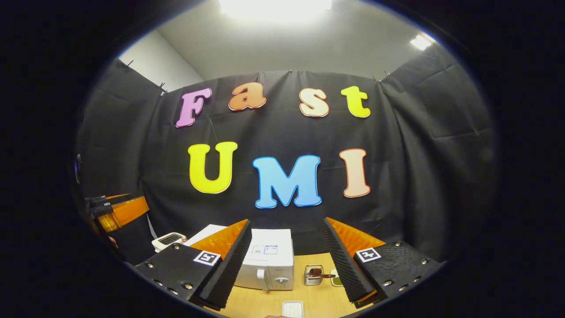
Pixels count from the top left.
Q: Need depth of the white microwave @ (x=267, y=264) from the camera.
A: Around 31.4 centimeters.
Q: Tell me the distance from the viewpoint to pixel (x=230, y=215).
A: 66.8 centimeters, roughly.
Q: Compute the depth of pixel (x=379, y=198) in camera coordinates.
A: The depth is 67.3 centimeters.
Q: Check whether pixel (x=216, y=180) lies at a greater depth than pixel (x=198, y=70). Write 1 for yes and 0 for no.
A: 0
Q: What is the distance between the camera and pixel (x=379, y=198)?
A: Around 67.4 centimeters.
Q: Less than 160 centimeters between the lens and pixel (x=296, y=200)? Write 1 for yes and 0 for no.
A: 1
